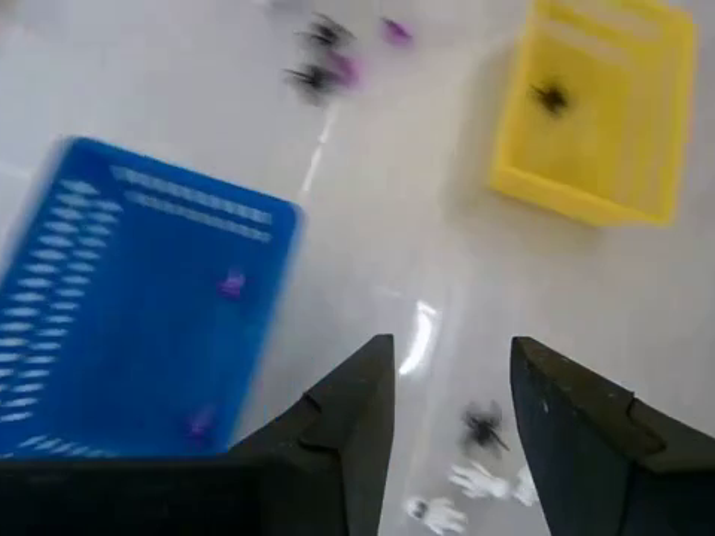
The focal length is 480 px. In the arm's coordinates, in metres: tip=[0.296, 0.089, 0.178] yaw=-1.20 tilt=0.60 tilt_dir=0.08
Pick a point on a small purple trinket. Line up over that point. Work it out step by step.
Small purple trinket: at (398, 36)
Going straight down, the gripper lands at: (369, 372)
Gap right in the image ≈ 0.015 m
Gap up in the image ≈ 0.225 m
Image right, in the arm's axes = (cos(yaw), sin(yaw)) = (cos(-1.20), sin(-1.20)) = (0.362, -0.932)
Image up, in the arm's axes = (-sin(yaw), cos(yaw)) = (0.932, 0.362)
Move = gap right × image right + gap up × image up = 0.015 × (0.362, -0.932) + 0.225 × (0.932, 0.362) = (0.215, 0.067) m
New position = tip + move = (0.296, 0.089) + (0.215, 0.067) = (0.511, 0.156) m
Length of the move = √(0.215² + 0.067²) = 0.225 m
Already lined up (within 0.02 m)? 0.225 ≥ 0.02, so no
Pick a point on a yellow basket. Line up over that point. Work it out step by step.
Yellow basket: at (590, 161)
Going straight down, the gripper lands at: (369, 372)
Gap right in the image ≈ 0.153 m
Gap up in the image ≈ 0.146 m
Image right, in the arm's axes = (cos(yaw), sin(yaw)) = (cos(-1.20), sin(-1.20)) = (0.362, -0.932)
Image up, in the arm's axes = (-sin(yaw), cos(yaw)) = (0.932, 0.362)
Move = gap right × image right + gap up × image up = 0.153 × (0.362, -0.932) + 0.146 × (0.932, 0.362) = (0.191, -0.090) m
New position = tip + move = (0.296, 0.089) + (0.191, -0.090) = (0.487, -0.001) m
Length of the move = √(0.191² + (-0.090)²) = 0.211 m
Already lined up (within 0.02 m)? 0.211 ≥ 0.02, so no
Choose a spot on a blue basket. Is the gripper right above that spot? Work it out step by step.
Blue basket: at (113, 350)
Going straight down, the gripper lands at: (369, 372)
Gap right in the image ≈ -0.138 m
Gap up in the image ≈ 0.010 m
Image right, in the arm's axes = (cos(yaw), sin(yaw)) = (cos(-1.20), sin(-1.20)) = (0.362, -0.932)
Image up, in the arm's axes = (-sin(yaw), cos(yaw)) = (0.932, 0.362)
Move = gap right × image right + gap up × image up = -0.138 × (0.362, -0.932) + 0.010 × (0.932, 0.362) = (-0.041, 0.132) m
New position = tip + move = (0.296, 0.089) + (-0.041, 0.132) = (0.255, 0.221) m
Length of the move = √((-0.041)² + 0.132²) = 0.138 m
Lined up (within 0.02 m)? 0.138 ≥ 0.02, so no
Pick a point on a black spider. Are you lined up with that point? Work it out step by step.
Black spider: at (484, 422)
Going straight down, the gripper lands at: (369, 372)
Gap right in the image ≈ 0.072 m
Gap up in the image ≈ -0.030 m
Image right, in the arm's axes = (cos(yaw), sin(yaw)) = (cos(-1.20), sin(-1.20)) = (0.362, -0.932)
Image up, in the arm's axes = (-sin(yaw), cos(yaw)) = (0.932, 0.362)
Move = gap right × image right + gap up × image up = 0.072 × (0.362, -0.932) + (-0.030) × (0.932, 0.362) = (-0.002, -0.078) m
New position = tip + move = (0.296, 0.089) + (-0.002, -0.078) = (0.294, 0.011) m
Length of the move = √((-0.002)² + (-0.078)²) = 0.078 m
Lined up (within 0.02 m)? 0.078 ≥ 0.02, so no
